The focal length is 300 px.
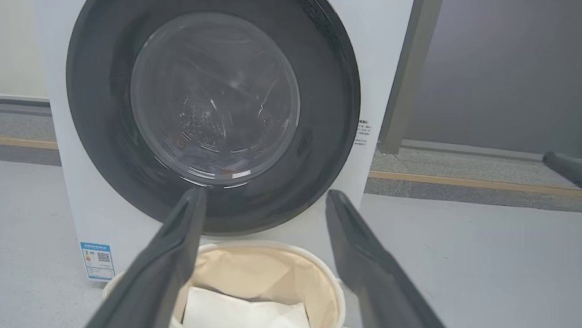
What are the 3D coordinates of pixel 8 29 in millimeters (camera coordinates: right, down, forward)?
(-1266, -606, 1221)

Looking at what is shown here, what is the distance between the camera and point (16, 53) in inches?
49.94

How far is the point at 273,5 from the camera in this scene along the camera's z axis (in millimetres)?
439

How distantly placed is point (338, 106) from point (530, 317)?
810 millimetres

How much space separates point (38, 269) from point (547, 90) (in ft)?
7.394

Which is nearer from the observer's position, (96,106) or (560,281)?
(96,106)

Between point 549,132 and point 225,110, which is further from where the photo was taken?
point 549,132

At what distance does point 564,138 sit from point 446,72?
0.839 meters

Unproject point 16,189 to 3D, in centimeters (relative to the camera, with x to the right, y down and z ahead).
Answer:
(-101.3, 9.4, 102.5)

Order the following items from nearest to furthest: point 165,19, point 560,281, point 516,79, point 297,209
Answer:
1. point 165,19
2. point 297,209
3. point 560,281
4. point 516,79

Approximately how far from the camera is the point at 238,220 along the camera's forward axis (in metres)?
0.564

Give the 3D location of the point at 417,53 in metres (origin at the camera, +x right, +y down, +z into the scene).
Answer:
(0.600, -0.523, 1.425)

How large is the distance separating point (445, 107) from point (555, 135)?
0.684 m

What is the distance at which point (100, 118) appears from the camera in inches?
20.27

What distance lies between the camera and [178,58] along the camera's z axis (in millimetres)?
498

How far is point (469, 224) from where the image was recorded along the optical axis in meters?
1.196

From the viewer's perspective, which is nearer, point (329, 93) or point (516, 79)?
point (329, 93)

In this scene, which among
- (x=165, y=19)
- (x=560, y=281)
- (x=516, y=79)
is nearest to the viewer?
(x=165, y=19)

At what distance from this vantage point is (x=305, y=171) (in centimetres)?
53.7

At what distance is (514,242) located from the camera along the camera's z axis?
3.649 feet

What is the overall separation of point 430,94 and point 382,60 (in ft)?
3.975

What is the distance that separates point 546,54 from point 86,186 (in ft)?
6.528

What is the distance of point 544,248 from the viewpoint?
1092mm
